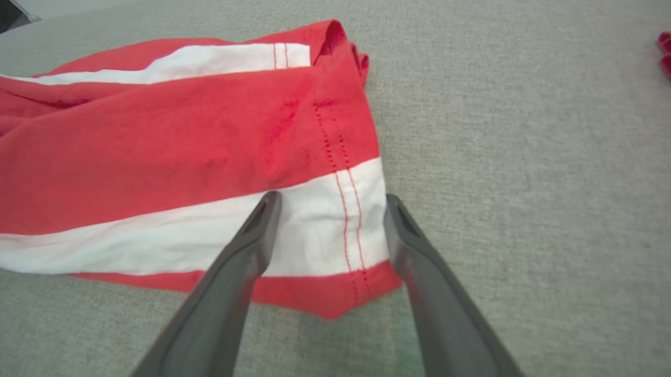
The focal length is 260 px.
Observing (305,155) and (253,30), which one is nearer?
(305,155)

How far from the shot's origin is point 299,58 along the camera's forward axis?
0.12 m

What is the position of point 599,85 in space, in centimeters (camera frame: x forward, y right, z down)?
(13.4, 14.5, -5.4)

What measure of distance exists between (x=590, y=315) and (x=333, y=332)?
9.5 centimetres

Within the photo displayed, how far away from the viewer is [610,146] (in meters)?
0.12

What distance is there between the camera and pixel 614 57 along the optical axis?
143mm

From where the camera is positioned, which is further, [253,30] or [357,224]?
[253,30]

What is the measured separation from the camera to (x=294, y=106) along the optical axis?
0.362 ft

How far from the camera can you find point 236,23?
214 mm

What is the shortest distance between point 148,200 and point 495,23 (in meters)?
0.23

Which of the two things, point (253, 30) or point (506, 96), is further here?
point (253, 30)

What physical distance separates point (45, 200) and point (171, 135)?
0.261 ft

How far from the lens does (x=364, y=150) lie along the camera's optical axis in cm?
9.9

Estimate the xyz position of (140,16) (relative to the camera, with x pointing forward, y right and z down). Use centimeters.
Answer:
(26.2, -20.4, -17.8)

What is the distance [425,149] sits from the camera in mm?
127

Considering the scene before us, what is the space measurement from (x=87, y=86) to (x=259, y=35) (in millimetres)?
118

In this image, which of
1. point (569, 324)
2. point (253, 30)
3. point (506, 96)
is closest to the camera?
point (569, 324)

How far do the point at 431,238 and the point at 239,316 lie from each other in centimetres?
7.8

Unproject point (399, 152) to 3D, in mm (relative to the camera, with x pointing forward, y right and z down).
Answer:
(128, 33, -16)

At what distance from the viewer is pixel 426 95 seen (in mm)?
144

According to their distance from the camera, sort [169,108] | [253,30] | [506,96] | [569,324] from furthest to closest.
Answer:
[253,30], [506,96], [169,108], [569,324]

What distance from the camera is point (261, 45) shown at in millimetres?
123
